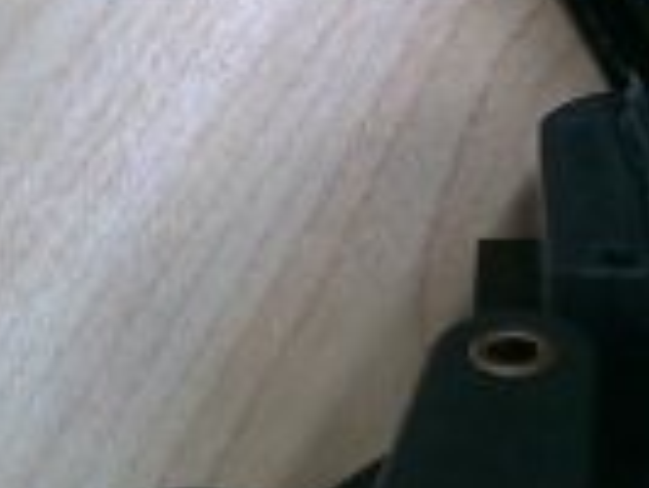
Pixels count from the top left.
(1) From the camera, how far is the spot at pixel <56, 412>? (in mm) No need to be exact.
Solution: 102 mm
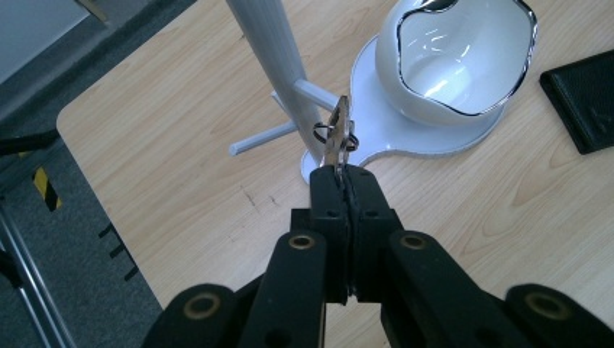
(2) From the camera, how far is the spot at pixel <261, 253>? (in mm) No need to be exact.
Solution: 333 mm
